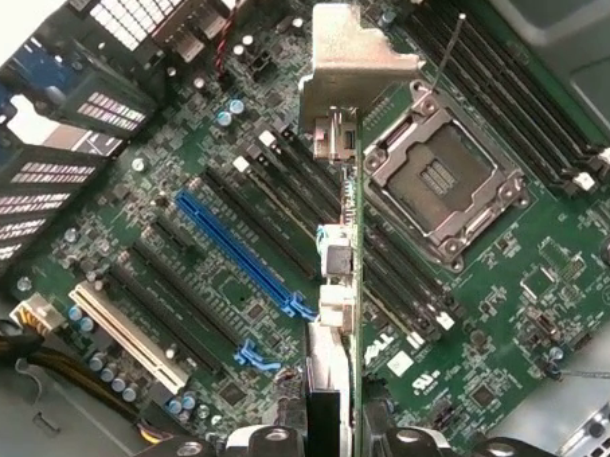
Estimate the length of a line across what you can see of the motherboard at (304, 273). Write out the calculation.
Real size ≈ 30.4 cm
Endpoints: (172, 415), (520, 45)
Apparent size = √((520 − 172)² + (415 − 45)²) = 508 px
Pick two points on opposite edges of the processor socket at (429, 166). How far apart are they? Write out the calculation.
Real size ≈ 8.3 cm
Endpoints: (389, 129), (491, 223)
Apparent size = √((491 − 389)² + (223 − 129)²) = 139 px
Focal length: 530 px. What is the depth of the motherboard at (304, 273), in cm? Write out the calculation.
Distance from the camera = focal length × real size ÷ apparent size = 530 × 30.4 ÷ 508 = 31.7 cm
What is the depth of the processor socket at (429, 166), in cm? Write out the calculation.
Distance from the camera = focal length × real size ÷ apparent size = 530 × 8.3 ÷ 139 = 31.6 cm
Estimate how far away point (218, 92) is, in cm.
30.7
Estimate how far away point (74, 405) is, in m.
0.298
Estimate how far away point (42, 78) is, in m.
0.193
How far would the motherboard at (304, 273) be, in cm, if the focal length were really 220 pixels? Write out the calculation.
Distance from the camera = focal length × real size ÷ apparent size = 220 × 30.4 ÷ 508 = 13.2 cm
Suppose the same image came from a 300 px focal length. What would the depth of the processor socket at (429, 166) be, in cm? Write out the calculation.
Distance from the camera = focal length × real size ÷ apparent size = 300 × 8.3 ÷ 139 = 17.9 cm
